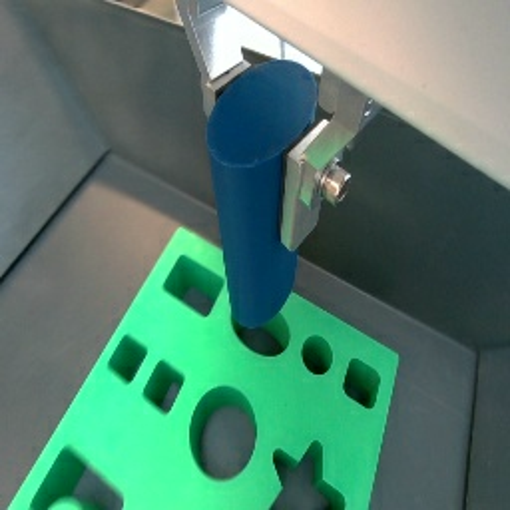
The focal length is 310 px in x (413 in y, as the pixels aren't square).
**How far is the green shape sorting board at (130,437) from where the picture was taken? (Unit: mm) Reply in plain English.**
The green shape sorting board at (130,437) sits about 241 mm away.

